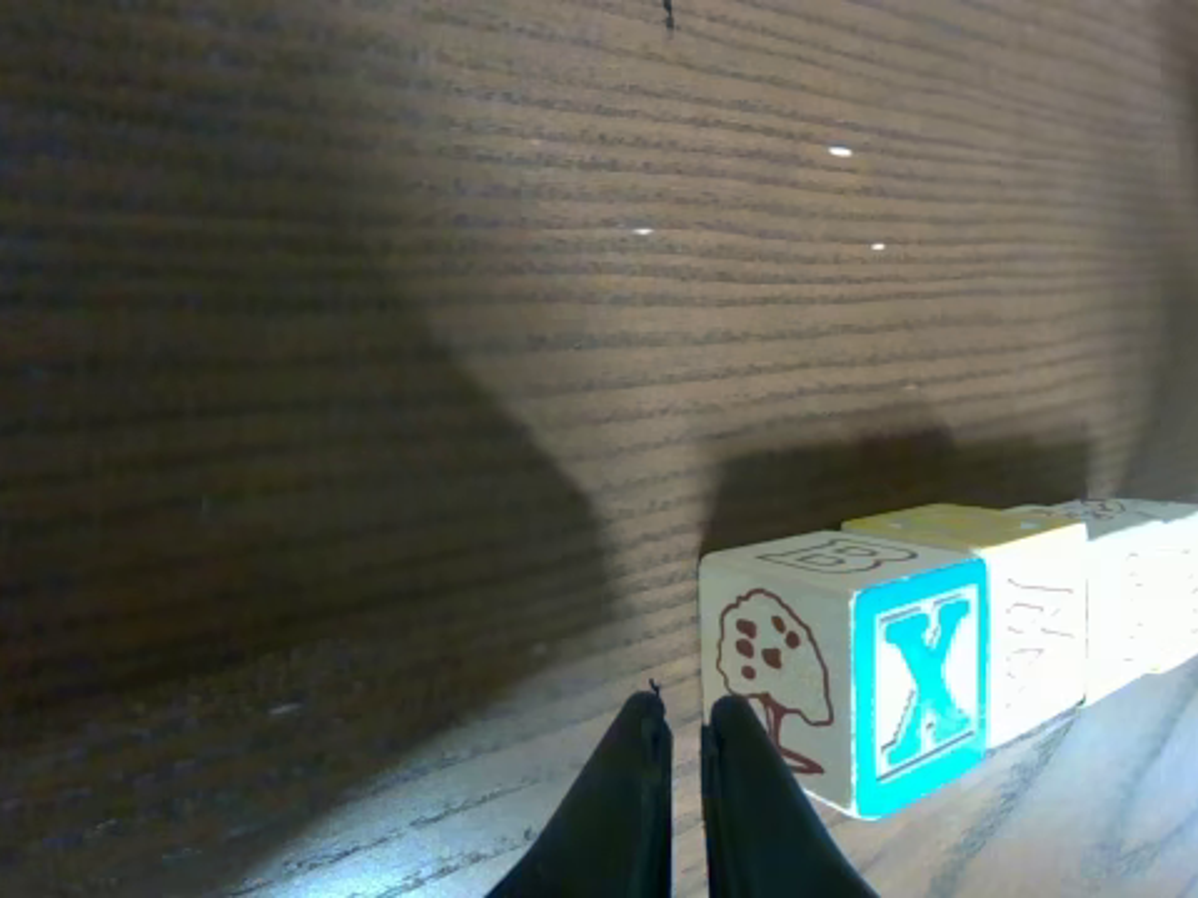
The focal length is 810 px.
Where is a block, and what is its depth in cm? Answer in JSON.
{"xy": [839, 612], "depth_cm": 10.2}
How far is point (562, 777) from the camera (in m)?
0.109
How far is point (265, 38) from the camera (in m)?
0.084
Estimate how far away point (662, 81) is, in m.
0.115
